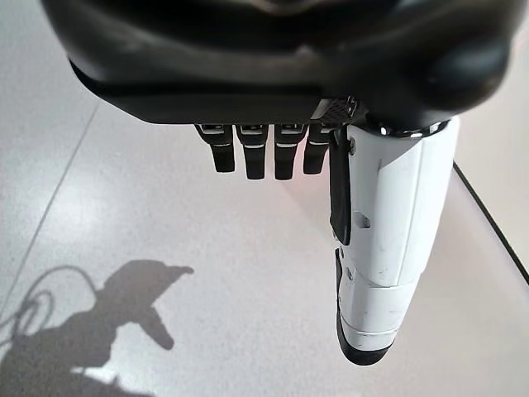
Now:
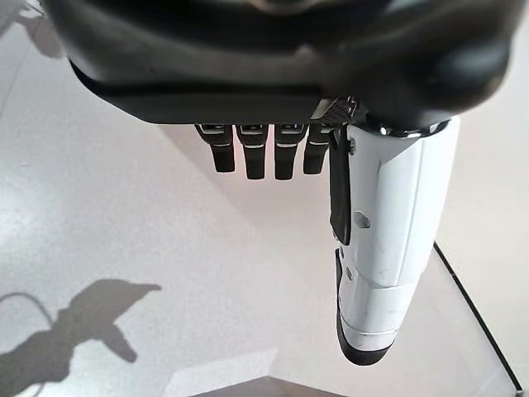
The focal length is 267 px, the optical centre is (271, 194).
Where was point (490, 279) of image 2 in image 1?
out of view
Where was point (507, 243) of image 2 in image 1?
out of view
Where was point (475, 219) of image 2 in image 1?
out of view
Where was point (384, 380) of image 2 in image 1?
out of view
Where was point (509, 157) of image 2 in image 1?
out of view
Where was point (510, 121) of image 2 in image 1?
out of view
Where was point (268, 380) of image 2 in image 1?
out of view
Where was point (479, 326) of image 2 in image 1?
out of view
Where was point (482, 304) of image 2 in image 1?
out of view
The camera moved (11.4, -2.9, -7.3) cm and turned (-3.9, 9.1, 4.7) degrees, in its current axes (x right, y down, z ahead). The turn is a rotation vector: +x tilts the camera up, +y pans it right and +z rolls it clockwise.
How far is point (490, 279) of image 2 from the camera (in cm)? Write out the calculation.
In image 1: out of view, so can't triangulate
Depth by eye ≈ 134.7 cm
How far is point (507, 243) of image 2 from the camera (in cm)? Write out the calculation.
In image 1: out of view, so can't triangulate
Depth by eye ≈ 127.0 cm
